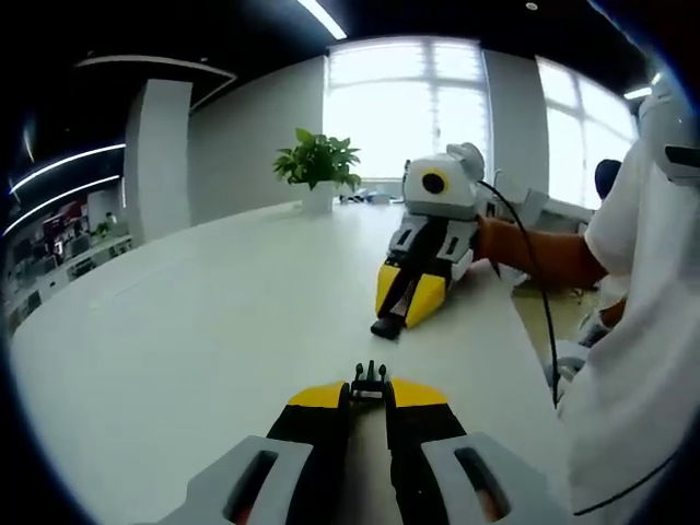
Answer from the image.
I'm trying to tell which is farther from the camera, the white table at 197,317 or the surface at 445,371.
the white table at 197,317

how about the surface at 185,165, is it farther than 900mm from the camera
yes

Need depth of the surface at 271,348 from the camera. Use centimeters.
16.7cm

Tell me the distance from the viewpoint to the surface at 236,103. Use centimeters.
206.0cm

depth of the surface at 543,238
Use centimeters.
25.6cm

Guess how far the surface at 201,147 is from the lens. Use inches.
94.4in

